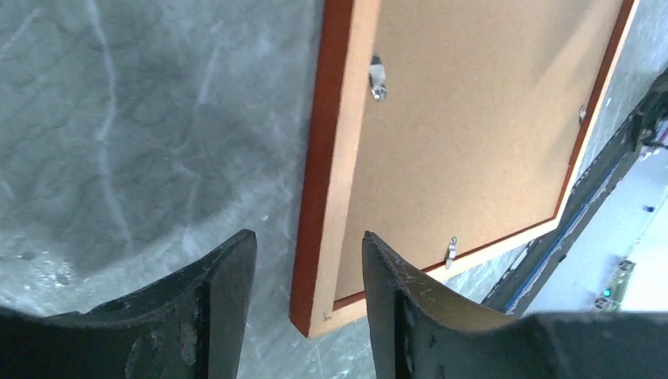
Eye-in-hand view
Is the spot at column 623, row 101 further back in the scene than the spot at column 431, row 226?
Yes.
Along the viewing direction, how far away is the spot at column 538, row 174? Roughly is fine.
Somewhere near 336 millimetres.
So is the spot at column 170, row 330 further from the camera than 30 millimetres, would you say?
Yes.
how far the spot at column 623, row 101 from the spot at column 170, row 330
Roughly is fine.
Roughly 579 millimetres.
